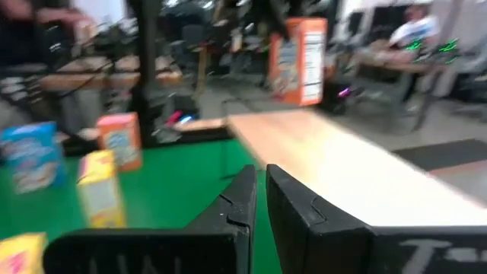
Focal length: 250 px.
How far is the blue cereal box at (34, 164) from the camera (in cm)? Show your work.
Actual size ≈ 12.6 cm
Edges: (25, 125), (40, 188)
Size in pixels = √((40 - 25)² + (188 - 125)²) = 65 px
Depth = focal length × actual size / size in pixels = 250 × 12.6 / 65 = 48.5 cm
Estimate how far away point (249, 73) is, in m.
5.105
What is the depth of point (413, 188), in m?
0.295
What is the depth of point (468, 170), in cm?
233.3
